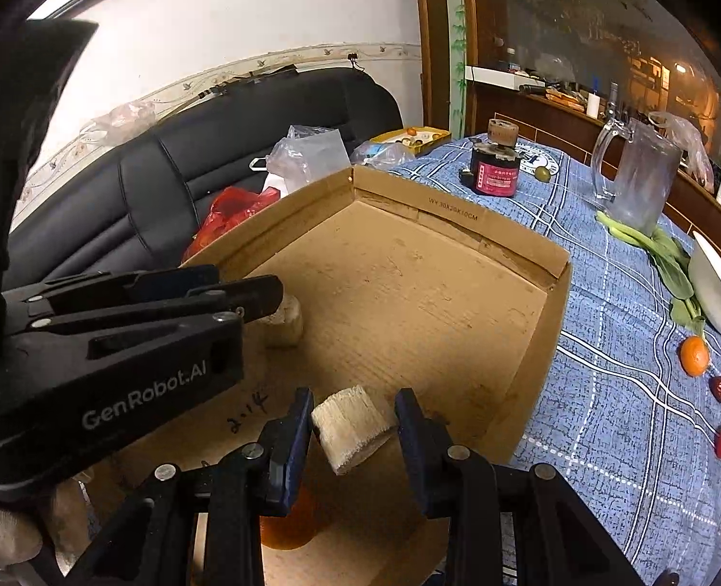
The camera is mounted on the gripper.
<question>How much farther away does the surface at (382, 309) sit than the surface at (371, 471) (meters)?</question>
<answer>0.067 metres</answer>
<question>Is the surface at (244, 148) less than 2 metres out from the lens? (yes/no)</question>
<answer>yes</answer>
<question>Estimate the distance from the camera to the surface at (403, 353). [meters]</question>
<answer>0.163 metres</answer>
